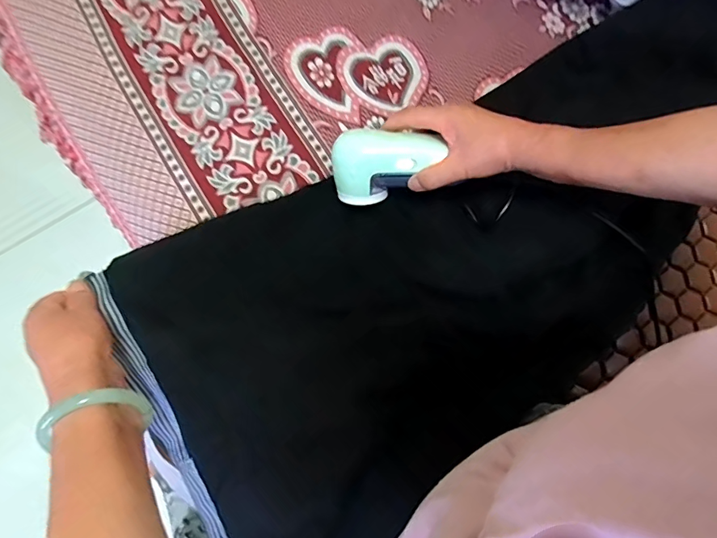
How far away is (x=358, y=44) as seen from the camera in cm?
58.6

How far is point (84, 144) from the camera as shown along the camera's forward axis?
551 mm

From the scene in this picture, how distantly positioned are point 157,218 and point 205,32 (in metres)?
0.25

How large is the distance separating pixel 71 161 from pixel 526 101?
58.6cm

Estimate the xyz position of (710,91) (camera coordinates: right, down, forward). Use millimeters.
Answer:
(423, -213, 540)

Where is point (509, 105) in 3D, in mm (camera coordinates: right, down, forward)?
(196, -213, 585)

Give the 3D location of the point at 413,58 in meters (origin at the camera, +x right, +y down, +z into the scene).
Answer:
(0.072, -0.273, 0.583)

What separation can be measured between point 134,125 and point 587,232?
1.749ft

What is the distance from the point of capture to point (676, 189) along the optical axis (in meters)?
0.35

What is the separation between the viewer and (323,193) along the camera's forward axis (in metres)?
0.51

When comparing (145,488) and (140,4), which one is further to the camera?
(140,4)

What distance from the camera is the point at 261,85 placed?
0.57 metres

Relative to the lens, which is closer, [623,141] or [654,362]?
[654,362]

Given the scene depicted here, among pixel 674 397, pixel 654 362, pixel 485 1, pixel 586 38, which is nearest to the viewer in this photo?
pixel 674 397

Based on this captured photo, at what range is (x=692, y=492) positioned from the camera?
0.16 metres

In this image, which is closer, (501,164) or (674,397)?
(674,397)

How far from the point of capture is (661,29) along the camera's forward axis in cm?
51.9

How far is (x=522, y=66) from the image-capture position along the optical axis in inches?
23.22

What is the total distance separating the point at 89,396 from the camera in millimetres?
312

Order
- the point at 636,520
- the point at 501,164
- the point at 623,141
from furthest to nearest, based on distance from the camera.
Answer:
the point at 501,164 > the point at 623,141 > the point at 636,520

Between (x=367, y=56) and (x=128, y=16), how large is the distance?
311 millimetres

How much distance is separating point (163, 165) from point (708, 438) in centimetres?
55.0

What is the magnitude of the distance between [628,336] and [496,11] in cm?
44.9
